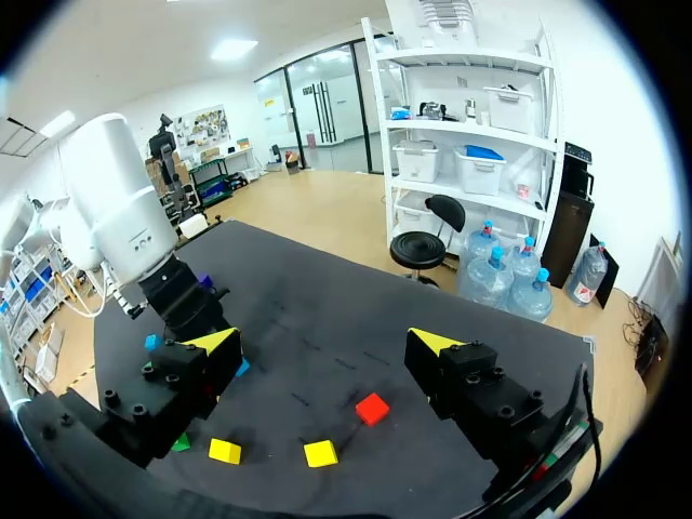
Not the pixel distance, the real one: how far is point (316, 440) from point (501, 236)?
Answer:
1.352 meters
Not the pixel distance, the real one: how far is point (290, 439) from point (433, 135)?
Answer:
1.852 meters
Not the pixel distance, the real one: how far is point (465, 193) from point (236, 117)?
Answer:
4.252 meters
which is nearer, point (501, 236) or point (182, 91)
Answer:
point (501, 236)
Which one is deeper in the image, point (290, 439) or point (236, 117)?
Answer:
point (236, 117)
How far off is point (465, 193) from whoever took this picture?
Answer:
1.142 meters
